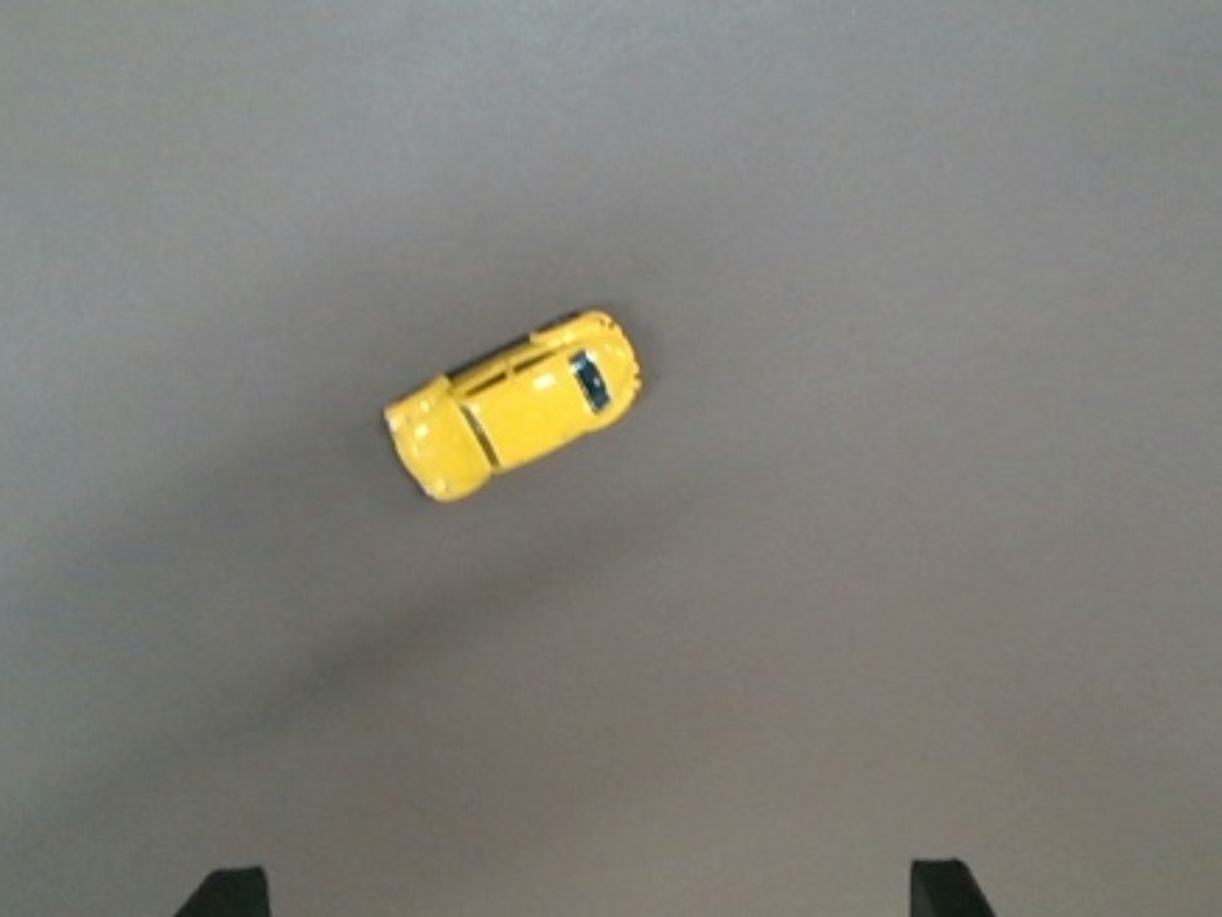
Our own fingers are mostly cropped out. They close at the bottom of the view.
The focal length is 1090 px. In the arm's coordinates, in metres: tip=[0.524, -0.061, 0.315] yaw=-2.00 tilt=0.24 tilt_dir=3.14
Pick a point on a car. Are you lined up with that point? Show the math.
Car: at (517, 408)
Where the gripper would land: (560, 396)
Gap right in the picture ≈ -0.017 m
Gap up in the picture ≈ -0.003 m
Picture right, in the arm's axes = (cos(yaw), sin(yaw)) = (cos(-2.00), sin(-2.00)) = (-0.416, -0.909)
Picture up, in the arm's axes = (-sin(yaw), cos(yaw)) = (0.909, -0.416)
Move = gap right × picture right + gap up × picture up = -0.017 × (-0.416, -0.909) + (-0.003) × (0.909, -0.416) = (0.004, 0.017) m
New position = tip + move = (0.524, -0.061) + (0.004, 0.017) = (0.528, -0.044) m
Length of the move = √(0.004² + 0.017²) = 0.017 m
Lined up (within 0.02 m)? 0.017 < 0.02, so yes
